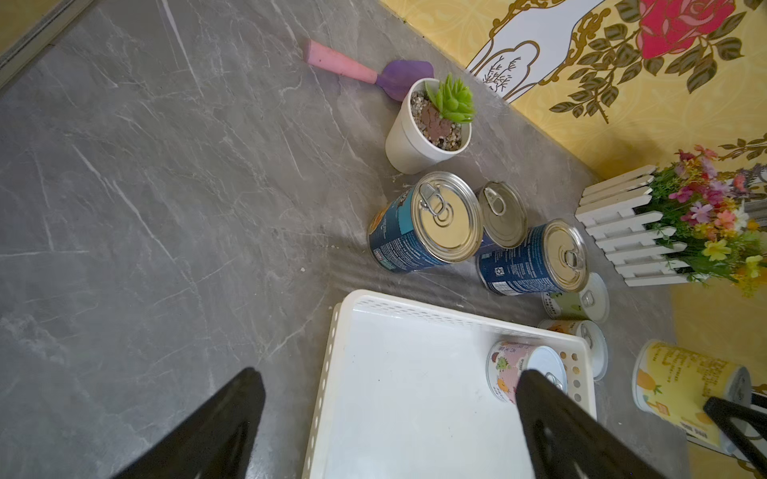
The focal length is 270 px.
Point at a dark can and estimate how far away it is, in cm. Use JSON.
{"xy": [504, 213], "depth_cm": 30.1}
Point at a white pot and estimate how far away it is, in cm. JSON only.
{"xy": [411, 153], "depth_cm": 32.9}
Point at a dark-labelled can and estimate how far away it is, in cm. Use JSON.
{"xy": [539, 266], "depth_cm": 31.3}
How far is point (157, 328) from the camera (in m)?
0.232
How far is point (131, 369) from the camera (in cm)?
21.9
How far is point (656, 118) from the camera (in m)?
0.511
